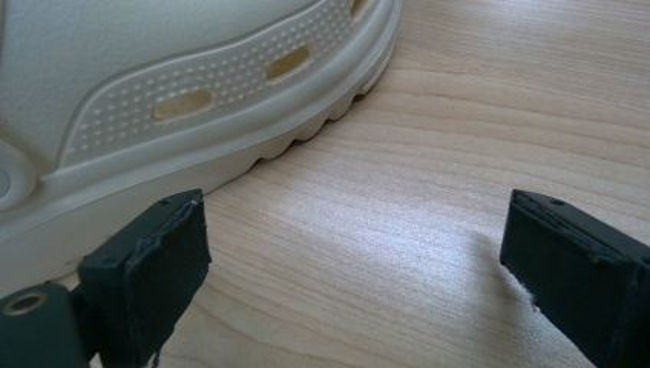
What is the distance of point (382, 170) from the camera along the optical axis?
0.125 metres

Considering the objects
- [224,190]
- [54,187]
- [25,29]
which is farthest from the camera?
[224,190]

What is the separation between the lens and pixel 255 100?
11.0cm

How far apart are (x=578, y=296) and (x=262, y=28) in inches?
3.99

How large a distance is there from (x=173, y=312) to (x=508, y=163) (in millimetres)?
114

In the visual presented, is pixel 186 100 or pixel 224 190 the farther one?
pixel 224 190

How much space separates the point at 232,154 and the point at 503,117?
103 mm

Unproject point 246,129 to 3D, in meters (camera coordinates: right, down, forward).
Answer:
(-0.027, -0.018, 0.114)

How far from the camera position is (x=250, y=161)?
0.126m

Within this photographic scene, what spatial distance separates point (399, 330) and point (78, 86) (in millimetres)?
110

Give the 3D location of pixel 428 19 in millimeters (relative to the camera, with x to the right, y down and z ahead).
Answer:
(49, -77, 156)

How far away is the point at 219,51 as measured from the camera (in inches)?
3.76

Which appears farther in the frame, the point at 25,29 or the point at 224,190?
the point at 224,190

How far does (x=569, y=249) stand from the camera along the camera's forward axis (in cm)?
6.5

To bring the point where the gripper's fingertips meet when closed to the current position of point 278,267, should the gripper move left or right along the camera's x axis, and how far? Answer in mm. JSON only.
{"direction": "left", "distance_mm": 25}

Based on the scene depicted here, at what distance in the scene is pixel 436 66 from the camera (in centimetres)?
14.3

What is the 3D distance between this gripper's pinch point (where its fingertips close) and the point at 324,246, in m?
0.018

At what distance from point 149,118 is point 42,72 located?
1.00 inches

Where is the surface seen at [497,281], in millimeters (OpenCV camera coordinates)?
(53, 30, 102)

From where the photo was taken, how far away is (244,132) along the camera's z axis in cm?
11.4

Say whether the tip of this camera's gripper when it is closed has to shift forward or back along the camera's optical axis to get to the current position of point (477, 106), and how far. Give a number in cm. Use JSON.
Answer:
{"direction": "forward", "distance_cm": 1.9}

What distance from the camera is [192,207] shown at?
8.1 centimetres

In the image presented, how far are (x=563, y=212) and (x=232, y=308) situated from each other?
0.098 metres

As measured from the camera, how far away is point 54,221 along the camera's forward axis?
3.98 inches

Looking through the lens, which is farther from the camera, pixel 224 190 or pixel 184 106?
pixel 224 190

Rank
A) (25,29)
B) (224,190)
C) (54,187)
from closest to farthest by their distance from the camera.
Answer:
1. (25,29)
2. (54,187)
3. (224,190)

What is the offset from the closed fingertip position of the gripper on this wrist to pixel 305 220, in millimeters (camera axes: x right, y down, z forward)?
(-16, 7, 8)
